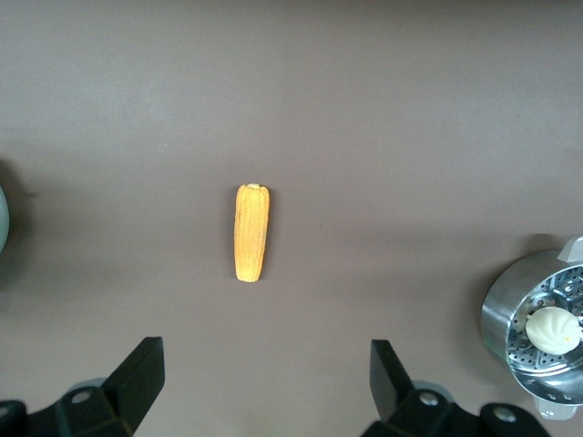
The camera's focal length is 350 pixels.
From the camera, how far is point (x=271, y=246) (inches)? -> 23.1
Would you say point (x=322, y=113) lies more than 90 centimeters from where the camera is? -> no
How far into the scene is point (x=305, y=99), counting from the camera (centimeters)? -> 54.6
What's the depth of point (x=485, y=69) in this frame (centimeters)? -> 54.3
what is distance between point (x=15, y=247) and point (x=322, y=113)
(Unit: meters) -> 0.551
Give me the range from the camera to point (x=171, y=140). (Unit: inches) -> 21.8
